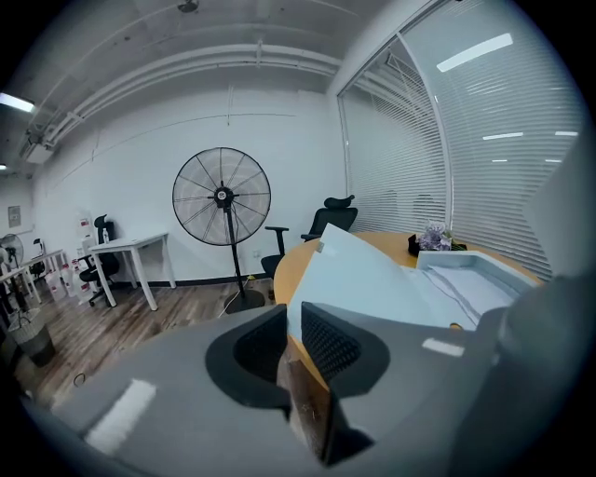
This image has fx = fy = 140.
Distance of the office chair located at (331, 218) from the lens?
About 1.37 m.
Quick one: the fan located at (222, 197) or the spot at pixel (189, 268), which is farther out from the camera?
It's the spot at pixel (189, 268).
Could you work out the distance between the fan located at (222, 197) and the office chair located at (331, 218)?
They're about 1.01 m apart.
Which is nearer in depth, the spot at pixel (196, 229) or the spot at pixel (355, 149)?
The spot at pixel (196, 229) is closest.
